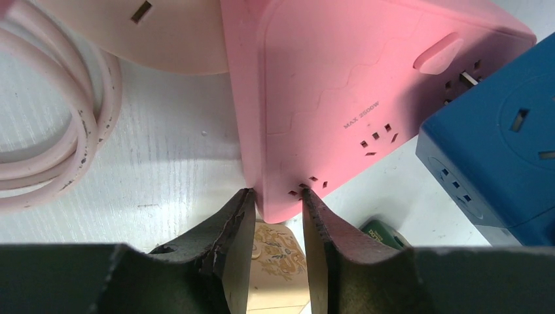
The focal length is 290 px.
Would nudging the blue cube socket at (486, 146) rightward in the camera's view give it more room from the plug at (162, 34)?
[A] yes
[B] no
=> [A]
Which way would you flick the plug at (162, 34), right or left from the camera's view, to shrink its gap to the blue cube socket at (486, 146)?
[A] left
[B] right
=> [B]
